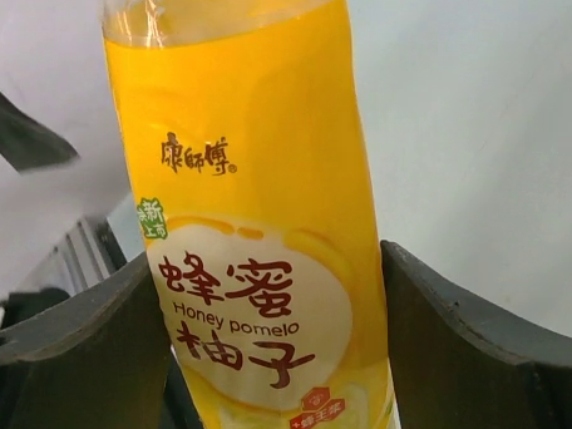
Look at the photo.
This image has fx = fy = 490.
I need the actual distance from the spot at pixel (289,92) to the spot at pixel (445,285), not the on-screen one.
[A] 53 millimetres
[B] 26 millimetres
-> A
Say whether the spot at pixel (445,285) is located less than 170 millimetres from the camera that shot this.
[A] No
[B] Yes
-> B
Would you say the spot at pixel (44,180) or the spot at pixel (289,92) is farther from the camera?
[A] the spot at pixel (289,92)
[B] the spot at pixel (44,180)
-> B
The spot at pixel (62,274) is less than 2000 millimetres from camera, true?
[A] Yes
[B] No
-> A
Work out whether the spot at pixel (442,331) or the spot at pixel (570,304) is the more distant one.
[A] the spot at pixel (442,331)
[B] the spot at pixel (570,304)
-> B
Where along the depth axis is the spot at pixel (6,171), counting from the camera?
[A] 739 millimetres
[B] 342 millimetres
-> A
